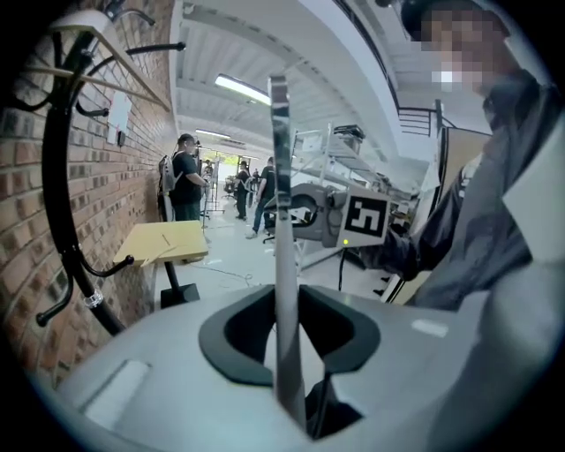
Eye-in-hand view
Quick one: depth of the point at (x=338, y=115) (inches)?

88.8 in.

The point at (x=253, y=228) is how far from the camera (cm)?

280.2 cm from the camera.

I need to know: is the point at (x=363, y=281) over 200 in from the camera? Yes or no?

no

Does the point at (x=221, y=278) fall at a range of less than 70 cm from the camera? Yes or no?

no

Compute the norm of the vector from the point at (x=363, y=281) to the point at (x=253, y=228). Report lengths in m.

My estimate is 2.285 m.

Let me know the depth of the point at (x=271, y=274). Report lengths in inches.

Around 69.0 in.

